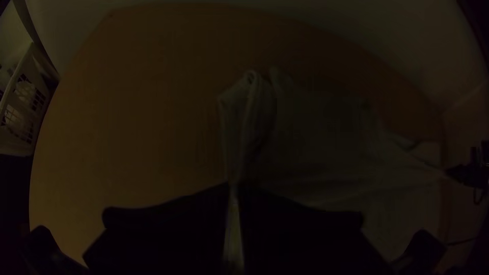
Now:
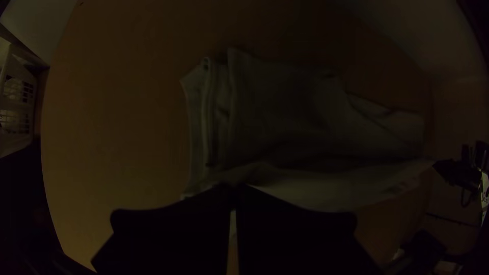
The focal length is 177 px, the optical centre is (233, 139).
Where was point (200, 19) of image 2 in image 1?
[235, 45]
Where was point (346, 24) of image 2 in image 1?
[366, 61]
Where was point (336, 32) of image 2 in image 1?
[360, 68]
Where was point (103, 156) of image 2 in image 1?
[105, 177]
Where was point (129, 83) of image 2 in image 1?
[152, 97]
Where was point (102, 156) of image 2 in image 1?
[103, 177]
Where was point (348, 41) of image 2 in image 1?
[370, 76]
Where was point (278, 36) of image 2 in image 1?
[312, 69]
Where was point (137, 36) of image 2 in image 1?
[167, 53]
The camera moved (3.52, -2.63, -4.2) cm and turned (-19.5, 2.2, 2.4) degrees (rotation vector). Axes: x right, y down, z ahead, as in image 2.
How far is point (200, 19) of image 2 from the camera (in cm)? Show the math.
In image 1: (235, 45)
Lens distortion: too large to triangulate
Depth ≈ 21.1 cm
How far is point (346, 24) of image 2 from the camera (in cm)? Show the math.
In image 1: (366, 61)
Lens distortion: too large to triangulate
Depth ≈ 25.5 cm
